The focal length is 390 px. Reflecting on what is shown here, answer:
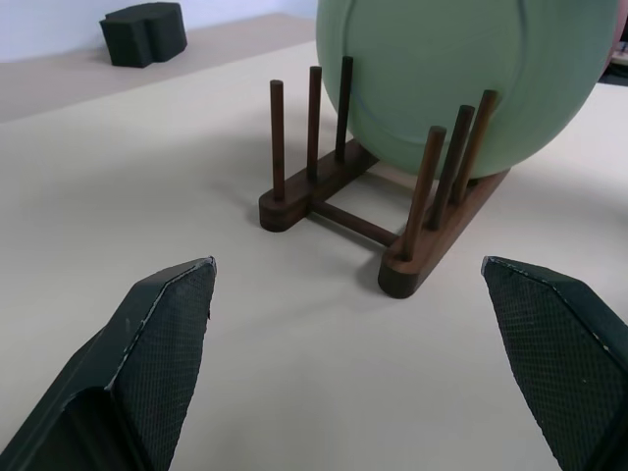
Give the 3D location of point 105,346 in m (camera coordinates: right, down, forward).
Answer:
(-0.033, 0.017, 0.061)

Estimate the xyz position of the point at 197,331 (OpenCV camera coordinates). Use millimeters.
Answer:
(-26, 21, 88)

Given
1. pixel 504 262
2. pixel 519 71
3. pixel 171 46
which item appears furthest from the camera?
pixel 171 46

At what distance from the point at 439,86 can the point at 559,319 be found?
0.21 meters

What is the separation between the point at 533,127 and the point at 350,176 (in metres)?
0.13

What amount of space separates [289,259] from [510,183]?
208mm

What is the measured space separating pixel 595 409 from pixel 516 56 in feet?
0.67

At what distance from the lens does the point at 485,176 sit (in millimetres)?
276

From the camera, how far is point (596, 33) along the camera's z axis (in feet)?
0.63

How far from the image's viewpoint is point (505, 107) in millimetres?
226

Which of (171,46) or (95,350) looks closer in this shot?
(95,350)

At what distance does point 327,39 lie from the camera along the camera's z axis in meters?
0.28

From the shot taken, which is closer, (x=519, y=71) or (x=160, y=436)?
(x=160, y=436)

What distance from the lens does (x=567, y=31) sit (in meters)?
0.19

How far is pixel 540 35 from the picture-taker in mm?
200

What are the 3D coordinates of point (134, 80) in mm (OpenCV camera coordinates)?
(-225, -195, 484)

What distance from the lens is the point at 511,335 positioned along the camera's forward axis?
90 millimetres

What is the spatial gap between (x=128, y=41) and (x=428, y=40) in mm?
436

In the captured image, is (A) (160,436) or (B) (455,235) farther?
(B) (455,235)

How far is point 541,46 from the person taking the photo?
202 millimetres

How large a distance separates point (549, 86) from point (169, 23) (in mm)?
528

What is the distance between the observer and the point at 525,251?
0.845 feet

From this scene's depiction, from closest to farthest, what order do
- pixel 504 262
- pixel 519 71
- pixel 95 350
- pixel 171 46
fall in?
pixel 95 350 < pixel 504 262 < pixel 519 71 < pixel 171 46
